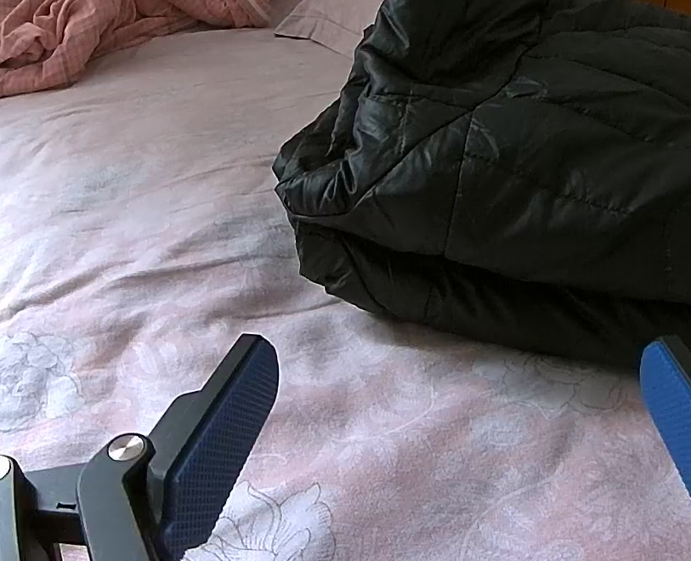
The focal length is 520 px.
<question>Estimate, in the real 3D scene, the distance from pixel x=614, y=551 to the black quilted jacket near x=571, y=167. (in mm)</question>
<answer>Approximately 130 mm.</answer>
<question>Estimate depth: the black quilted jacket near x=571, y=167. (in mm)</question>
<answer>It's roughly 164 mm from the lens.</answer>
<question>Say how far pixel x=433, y=181 is from pixel x=464, y=527. (in mm)</question>
<answer>Roughly 115 mm.</answer>
<question>From where this photo was taken, how far away is pixel x=464, y=527 (mm)?</question>
<answer>That's 150 mm.</answer>
<question>What depth does the camera see pixel x=433, y=181 at (mm)?</question>
<answer>The camera is 174 mm from pixel x=433, y=181.</answer>
<question>Find the depth of pixel x=273, y=519. (in mm)</question>
<answer>Somewhere near 165 mm.</answer>
<question>How much distance lies between pixel x=273, y=519 and pixel x=636, y=489, point to point (mm)?</question>
<answer>I get 121 mm.</answer>
